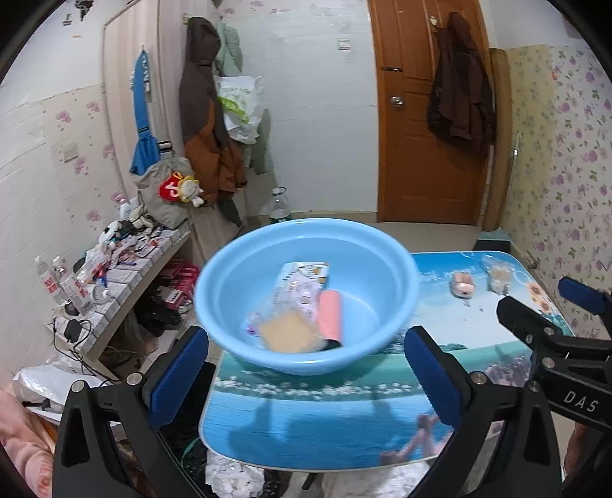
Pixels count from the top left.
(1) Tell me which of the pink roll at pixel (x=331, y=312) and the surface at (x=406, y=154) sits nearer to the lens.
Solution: the pink roll at pixel (x=331, y=312)
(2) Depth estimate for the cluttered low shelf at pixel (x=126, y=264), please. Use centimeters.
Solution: ~74.4 centimeters
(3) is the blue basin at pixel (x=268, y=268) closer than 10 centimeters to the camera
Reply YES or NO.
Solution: NO
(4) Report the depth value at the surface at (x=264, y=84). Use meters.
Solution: ~1.239 meters
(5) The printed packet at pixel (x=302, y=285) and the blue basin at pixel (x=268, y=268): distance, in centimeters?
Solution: ~7.0 centimeters
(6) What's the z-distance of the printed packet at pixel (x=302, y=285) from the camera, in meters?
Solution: ~0.330 meters
